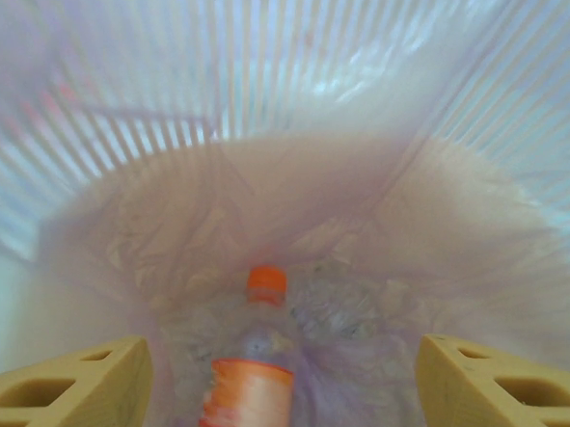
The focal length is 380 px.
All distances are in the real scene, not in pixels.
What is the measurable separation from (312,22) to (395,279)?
0.210 metres

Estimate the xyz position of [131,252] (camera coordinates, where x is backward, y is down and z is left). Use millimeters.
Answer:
(-207, 21, 84)

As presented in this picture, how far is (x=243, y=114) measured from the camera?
0.500 feet

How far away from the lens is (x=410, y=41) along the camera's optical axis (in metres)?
0.133

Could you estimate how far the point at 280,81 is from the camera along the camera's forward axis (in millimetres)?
142

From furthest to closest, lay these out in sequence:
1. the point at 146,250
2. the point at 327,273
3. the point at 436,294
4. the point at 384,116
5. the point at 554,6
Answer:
the point at 327,273 → the point at 436,294 → the point at 146,250 → the point at 384,116 → the point at 554,6

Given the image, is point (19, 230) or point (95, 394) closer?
point (95, 394)

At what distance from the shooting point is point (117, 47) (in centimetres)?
10.7

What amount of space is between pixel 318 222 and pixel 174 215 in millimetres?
96

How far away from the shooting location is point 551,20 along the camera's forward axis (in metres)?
0.122

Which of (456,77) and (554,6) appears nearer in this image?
(554,6)

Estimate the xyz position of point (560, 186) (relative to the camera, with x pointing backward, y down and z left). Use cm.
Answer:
(-15.9, -1.1, -11.5)

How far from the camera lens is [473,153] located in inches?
6.92

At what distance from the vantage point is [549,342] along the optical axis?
178 millimetres

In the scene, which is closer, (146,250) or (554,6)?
(554,6)

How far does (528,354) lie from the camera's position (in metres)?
0.188

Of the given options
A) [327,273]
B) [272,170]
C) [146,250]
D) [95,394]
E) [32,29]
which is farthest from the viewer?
[327,273]

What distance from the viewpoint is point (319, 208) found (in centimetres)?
23.6

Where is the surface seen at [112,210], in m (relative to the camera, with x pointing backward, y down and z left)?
(-0.169, -0.001, 0.077)

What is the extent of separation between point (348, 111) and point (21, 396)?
0.467 feet

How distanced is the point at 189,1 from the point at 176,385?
286 mm

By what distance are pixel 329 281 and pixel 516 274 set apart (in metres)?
0.180

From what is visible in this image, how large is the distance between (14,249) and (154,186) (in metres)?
0.064
